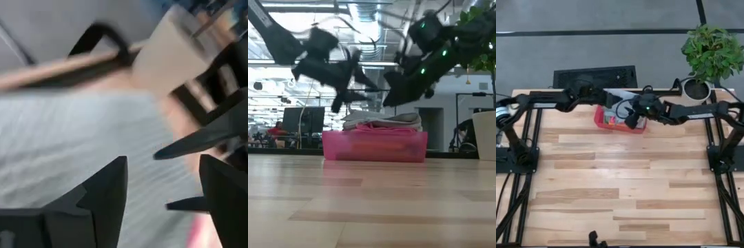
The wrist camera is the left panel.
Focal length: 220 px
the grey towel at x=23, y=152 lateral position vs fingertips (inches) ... left: 5.2
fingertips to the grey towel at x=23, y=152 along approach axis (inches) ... 4.3
